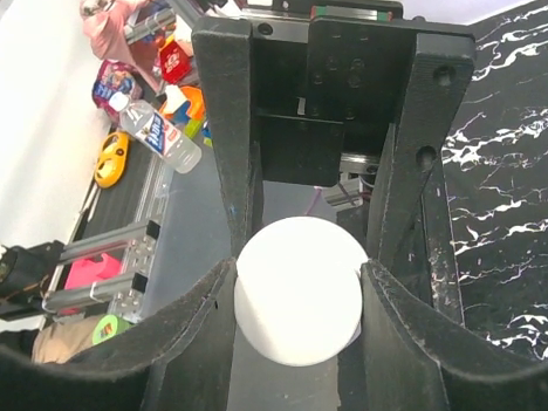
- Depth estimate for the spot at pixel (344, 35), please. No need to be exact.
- 17 centimeters.
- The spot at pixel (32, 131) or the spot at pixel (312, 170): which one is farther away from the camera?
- The spot at pixel (32, 131).
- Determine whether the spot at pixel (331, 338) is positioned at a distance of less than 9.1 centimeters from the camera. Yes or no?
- No.
